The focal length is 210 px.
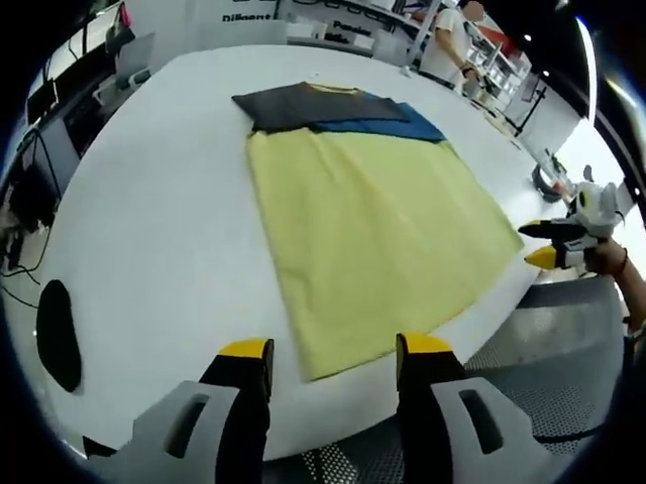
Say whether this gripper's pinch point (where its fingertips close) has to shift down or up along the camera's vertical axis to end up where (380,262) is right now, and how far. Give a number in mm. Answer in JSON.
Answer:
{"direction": "up", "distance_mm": 34}

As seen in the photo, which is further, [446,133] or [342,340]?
[446,133]

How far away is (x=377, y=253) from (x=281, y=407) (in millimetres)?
136

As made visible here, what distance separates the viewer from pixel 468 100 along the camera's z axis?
1105 mm

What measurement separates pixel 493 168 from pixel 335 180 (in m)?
0.434

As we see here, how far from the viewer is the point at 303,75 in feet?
1.260

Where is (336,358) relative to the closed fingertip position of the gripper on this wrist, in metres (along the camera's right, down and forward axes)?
(0.009, 0.026, 0.000)

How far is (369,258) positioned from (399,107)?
37.0 centimetres

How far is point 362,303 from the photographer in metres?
0.148

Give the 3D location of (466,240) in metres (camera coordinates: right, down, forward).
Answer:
(0.161, -0.001, 0.209)

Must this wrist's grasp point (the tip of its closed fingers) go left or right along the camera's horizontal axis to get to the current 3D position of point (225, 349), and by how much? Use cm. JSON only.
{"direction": "left", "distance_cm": 4.5}

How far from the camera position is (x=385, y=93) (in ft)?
1.408

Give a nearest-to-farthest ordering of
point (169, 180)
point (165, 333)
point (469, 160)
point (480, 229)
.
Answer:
point (165, 333)
point (169, 180)
point (480, 229)
point (469, 160)

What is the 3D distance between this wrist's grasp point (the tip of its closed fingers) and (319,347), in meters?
0.018

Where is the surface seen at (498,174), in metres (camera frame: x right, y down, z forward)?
(0.401, -0.157, 0.365)

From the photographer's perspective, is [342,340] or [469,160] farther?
[469,160]

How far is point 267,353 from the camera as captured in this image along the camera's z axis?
8.7cm

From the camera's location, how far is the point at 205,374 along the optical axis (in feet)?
0.203

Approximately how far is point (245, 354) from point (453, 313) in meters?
0.169

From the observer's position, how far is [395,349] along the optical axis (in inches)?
5.31

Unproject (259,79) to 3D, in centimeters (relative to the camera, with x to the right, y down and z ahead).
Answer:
(-14.0, -33.8, 33.4)

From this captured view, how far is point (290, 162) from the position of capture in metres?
0.204

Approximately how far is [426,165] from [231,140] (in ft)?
0.843

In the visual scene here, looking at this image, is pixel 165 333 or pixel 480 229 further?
pixel 480 229

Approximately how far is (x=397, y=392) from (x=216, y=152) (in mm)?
275

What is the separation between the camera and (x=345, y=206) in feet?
0.624

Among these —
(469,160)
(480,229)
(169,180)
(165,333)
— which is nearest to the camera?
(165,333)
